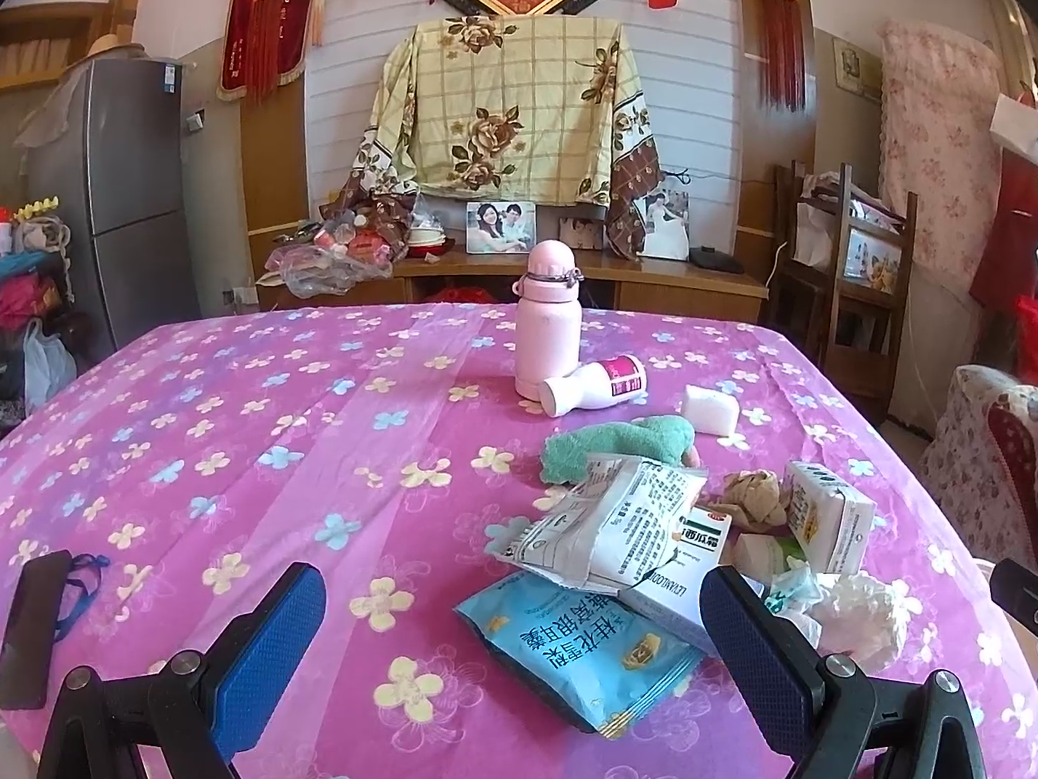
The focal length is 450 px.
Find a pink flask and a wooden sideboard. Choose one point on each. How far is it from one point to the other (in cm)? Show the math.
Pink flask: pixel (549, 315), depth ~ 43.1 cm
Wooden sideboard: pixel (654, 286), depth ~ 137.9 cm
Difference across the image ~ 59.8 cm
Depth difference = 137.9 - 43.1 = 94.8 cm
Straight-line distance = sqrt(difference across the image**2 + depth difference**2) = sqrt(59.8**2 + 94.8**2) = 112.1 cm
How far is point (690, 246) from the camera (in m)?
1.564
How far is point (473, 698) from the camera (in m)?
0.211
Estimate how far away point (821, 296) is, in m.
1.180
